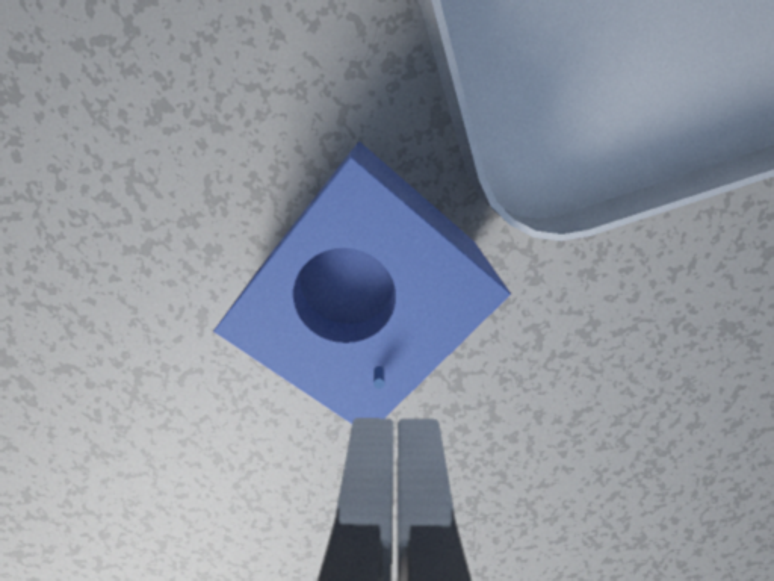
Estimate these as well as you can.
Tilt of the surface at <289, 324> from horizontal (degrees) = 0
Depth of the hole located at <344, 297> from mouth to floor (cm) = 1.7
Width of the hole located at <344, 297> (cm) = 3.7
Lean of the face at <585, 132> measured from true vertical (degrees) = 90
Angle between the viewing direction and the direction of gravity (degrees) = 22
